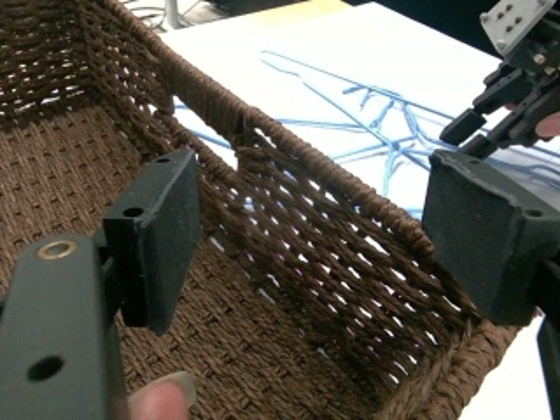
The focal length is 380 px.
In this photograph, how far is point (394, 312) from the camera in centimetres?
16.8

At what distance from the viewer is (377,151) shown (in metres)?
0.373

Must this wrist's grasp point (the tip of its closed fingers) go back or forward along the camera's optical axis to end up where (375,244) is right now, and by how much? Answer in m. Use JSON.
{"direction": "forward", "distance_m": 0.060}

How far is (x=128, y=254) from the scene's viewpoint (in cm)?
7.7

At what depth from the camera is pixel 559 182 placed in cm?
37.1

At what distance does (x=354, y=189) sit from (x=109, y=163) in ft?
0.755

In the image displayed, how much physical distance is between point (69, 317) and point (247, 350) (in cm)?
17.6

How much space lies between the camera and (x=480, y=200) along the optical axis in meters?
0.088

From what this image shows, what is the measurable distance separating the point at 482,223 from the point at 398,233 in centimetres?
6.2

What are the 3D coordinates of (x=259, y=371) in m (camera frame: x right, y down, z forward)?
(-0.011, 0.091, 0.214)

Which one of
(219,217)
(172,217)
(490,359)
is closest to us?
(172,217)

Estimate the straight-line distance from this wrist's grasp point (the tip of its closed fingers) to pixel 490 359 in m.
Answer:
0.073

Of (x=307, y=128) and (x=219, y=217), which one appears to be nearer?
(x=219, y=217)

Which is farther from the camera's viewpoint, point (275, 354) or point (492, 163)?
point (492, 163)

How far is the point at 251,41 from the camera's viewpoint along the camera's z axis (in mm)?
508

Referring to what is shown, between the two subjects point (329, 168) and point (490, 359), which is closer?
point (490, 359)

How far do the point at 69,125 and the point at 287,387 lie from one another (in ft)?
0.948

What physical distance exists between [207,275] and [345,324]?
9.9 centimetres

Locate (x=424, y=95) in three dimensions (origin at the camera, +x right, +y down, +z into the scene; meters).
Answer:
(0.178, -0.141, 0.462)

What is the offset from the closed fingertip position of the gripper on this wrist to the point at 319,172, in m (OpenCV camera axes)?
(0.011, -0.013, 0.066)

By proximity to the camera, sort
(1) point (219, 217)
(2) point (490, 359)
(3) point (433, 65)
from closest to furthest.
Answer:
(2) point (490, 359) < (1) point (219, 217) < (3) point (433, 65)

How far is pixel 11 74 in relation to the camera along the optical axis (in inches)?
12.50

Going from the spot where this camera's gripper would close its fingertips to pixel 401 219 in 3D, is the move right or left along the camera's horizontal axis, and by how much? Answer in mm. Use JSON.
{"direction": "right", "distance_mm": 41}

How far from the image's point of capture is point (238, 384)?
20.8 centimetres

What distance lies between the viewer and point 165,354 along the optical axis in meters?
0.215

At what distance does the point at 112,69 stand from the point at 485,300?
0.317m

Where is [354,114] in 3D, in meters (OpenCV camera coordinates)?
(0.081, -0.104, 0.413)
